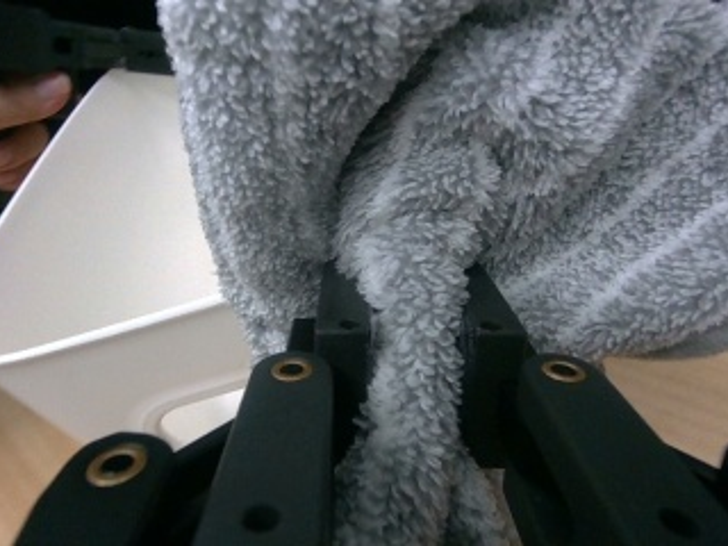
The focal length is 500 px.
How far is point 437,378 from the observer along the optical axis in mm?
79

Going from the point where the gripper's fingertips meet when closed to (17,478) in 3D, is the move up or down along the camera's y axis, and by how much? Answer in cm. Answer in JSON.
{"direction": "down", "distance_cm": 11.1}

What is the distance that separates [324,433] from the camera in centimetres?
6.1

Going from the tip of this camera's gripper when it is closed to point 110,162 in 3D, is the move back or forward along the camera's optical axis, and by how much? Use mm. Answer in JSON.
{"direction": "forward", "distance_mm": 158}

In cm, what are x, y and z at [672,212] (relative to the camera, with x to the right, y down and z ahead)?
(5.8, -1.1, 9.5)

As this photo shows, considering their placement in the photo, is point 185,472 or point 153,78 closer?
point 185,472

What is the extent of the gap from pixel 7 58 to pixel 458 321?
10.27 inches

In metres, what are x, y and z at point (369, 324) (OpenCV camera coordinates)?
(0.001, 0.008, 0.081)

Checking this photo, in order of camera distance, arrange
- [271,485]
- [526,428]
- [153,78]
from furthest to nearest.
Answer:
[153,78] > [526,428] > [271,485]

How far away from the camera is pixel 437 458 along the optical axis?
75mm

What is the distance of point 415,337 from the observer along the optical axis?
81mm

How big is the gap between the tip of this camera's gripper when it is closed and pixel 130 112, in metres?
0.247

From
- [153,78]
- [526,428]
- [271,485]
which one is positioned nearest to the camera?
[271,485]

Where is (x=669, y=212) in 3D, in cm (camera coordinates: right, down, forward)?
(5.8, -1.1, 9.5)

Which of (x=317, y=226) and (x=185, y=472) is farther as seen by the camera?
(x=317, y=226)

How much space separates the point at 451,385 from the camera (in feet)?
0.263

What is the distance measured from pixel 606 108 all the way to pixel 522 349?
4.5cm

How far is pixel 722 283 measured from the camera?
9.2 cm

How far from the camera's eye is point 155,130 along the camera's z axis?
11.84 inches

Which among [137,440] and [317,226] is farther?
[317,226]

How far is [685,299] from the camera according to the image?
93mm

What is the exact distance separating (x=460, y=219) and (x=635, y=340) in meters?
0.043

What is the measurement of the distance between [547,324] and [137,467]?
77 millimetres

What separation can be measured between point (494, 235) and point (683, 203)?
3.6cm

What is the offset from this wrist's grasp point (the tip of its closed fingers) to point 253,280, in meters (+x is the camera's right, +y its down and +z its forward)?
(-0.027, -0.007, -0.017)

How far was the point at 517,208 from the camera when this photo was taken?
0.095 meters

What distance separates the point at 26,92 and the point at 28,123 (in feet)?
0.078
